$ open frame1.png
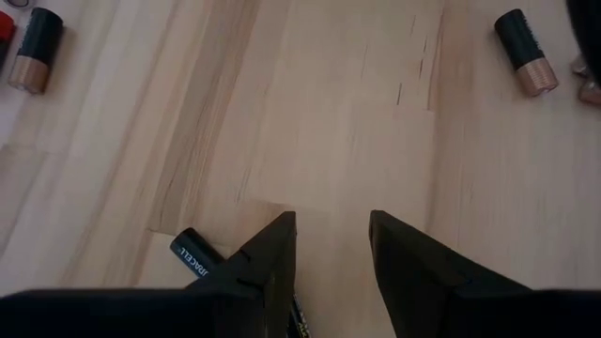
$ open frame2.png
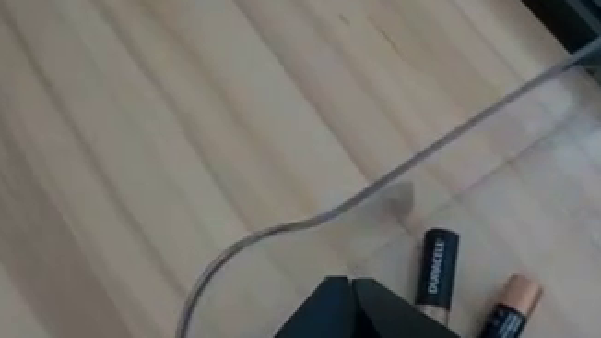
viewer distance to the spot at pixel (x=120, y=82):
263 millimetres
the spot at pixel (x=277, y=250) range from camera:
240 millimetres
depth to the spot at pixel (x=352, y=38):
289 millimetres
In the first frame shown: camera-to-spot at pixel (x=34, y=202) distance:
156 millimetres
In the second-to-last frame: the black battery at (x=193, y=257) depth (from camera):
137 millimetres
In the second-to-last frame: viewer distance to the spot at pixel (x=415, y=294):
71 millimetres
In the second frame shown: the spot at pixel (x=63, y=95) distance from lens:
256 millimetres
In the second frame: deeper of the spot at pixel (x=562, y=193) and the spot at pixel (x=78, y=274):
the spot at pixel (x=562, y=193)
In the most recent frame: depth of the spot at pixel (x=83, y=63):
264 millimetres
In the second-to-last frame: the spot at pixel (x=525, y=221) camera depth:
150 millimetres
